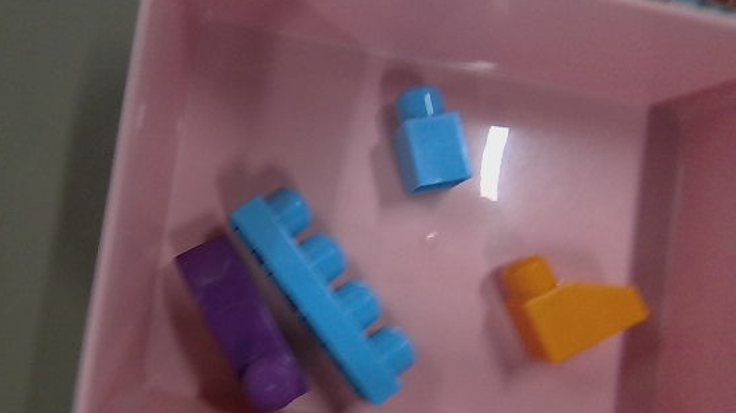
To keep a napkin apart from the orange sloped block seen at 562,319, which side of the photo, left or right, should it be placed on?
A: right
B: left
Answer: B
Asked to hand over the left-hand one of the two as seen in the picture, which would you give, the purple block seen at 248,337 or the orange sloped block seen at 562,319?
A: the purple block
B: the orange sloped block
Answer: A
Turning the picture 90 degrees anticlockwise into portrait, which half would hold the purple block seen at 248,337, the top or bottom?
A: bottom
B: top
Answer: A
